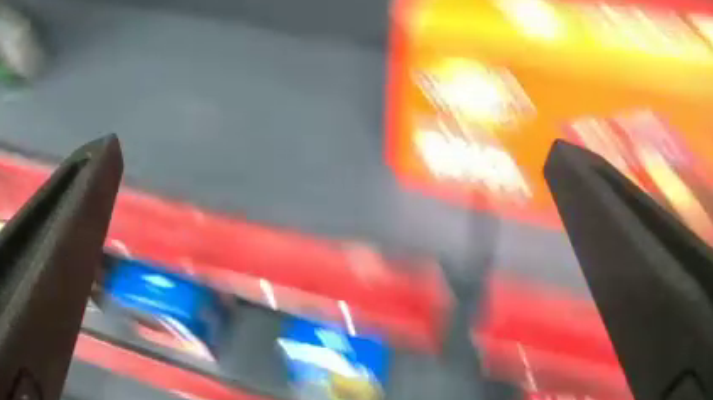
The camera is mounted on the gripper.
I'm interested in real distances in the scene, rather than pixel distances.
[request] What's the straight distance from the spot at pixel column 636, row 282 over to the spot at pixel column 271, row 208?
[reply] approx. 23.0 cm
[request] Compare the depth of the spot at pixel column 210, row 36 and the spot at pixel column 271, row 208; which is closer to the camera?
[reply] the spot at pixel column 271, row 208
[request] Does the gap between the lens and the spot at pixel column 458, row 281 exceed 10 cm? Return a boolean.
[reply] true
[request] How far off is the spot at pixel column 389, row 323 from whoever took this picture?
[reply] approx. 31.9 cm
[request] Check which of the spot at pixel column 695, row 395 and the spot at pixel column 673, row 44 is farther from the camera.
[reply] the spot at pixel column 673, row 44
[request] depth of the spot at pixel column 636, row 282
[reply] approx. 9.6 cm
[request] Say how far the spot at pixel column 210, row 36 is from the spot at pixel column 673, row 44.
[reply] approx. 28.2 cm
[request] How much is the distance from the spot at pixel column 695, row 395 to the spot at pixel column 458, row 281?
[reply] approx. 21.6 cm
